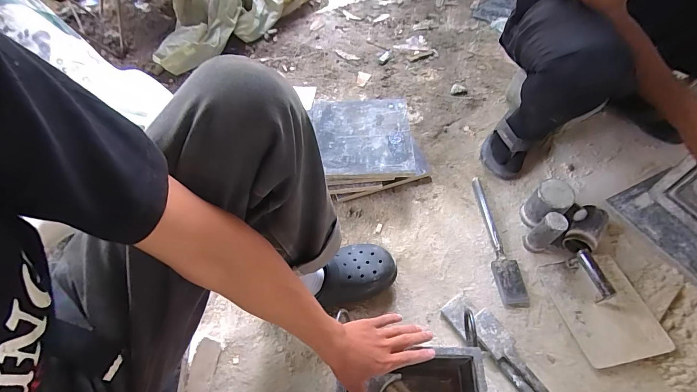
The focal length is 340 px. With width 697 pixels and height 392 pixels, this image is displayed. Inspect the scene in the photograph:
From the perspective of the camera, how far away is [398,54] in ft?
4.05

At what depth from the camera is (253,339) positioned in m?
0.69

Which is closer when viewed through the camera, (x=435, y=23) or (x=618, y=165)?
(x=618, y=165)

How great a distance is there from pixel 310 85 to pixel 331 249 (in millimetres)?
684

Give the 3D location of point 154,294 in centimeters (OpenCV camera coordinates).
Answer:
(-21.0, 10.6, 37.0)

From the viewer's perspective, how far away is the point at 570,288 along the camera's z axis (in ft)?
2.38

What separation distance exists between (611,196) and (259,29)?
117.1 cm

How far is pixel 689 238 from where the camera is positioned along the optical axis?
769 mm

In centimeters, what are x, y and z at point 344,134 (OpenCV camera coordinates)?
(-0.9, -15.5, 86.3)

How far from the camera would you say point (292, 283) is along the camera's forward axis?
0.39m

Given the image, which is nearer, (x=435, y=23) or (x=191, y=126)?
(x=191, y=126)

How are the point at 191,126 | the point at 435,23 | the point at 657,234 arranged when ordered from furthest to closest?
the point at 435,23 > the point at 657,234 > the point at 191,126

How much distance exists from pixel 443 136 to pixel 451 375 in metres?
0.62

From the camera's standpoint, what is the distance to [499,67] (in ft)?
3.82

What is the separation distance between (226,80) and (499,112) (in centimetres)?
93.5

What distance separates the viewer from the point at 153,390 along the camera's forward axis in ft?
1.27

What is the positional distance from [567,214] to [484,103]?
0.46 metres

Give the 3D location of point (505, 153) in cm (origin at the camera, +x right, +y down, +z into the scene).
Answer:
(41.0, -11.0, 89.2)

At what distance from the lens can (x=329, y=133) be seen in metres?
0.87

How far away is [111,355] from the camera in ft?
1.15

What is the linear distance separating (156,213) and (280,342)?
508 mm

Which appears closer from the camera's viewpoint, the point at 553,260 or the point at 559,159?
the point at 553,260

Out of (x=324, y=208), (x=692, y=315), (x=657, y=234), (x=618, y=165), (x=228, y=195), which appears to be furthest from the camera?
(x=618, y=165)
